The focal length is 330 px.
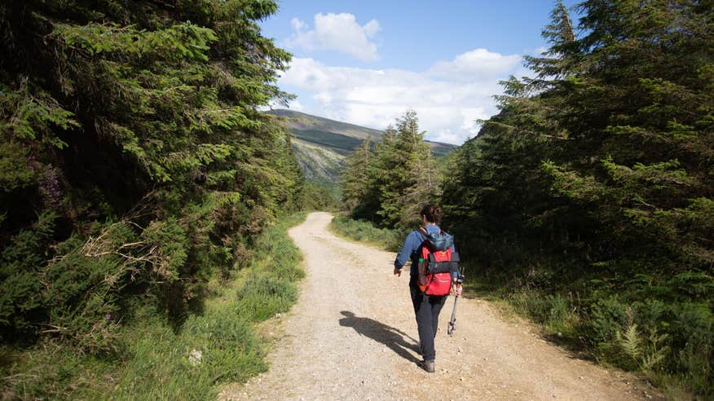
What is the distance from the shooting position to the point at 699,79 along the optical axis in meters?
5.58

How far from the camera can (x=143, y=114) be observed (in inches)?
169

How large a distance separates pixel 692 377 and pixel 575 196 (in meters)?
3.32

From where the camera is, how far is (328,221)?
4294 cm

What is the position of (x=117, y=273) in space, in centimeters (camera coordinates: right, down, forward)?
(-283, 86, 391)

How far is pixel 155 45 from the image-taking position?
363 cm

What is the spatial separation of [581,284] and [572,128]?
4004 millimetres

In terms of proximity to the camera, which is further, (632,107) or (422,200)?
(422,200)

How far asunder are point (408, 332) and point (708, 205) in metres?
4.95

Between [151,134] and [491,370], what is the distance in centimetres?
566

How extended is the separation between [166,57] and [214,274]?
6.22 metres

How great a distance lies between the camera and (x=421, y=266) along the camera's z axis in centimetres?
461

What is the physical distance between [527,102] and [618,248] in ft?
17.3

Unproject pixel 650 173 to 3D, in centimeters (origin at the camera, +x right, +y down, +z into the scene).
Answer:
(495, -46, 559)

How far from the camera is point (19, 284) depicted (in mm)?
2992

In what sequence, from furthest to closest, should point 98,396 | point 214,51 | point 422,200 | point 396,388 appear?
1. point 422,200
2. point 214,51
3. point 396,388
4. point 98,396

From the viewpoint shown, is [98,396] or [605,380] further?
[605,380]

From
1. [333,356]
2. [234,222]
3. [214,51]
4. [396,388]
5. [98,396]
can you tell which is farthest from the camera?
[234,222]

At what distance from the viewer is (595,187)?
631 cm

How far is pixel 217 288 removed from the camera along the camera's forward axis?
846 cm

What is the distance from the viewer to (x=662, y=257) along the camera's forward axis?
5.80m

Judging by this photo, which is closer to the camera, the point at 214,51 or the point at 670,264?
the point at 670,264

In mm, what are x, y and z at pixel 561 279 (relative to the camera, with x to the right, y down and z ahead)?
(4865, 1886, 7840)
